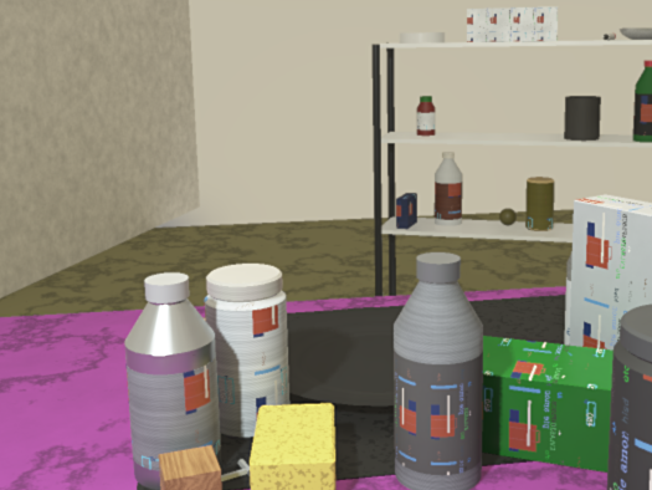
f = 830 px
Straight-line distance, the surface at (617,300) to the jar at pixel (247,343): 29 cm.
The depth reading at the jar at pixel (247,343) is 64 cm.
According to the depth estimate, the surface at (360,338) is 86 cm from the camera.
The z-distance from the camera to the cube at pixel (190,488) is 55 cm.
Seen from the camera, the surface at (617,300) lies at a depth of 65 cm.
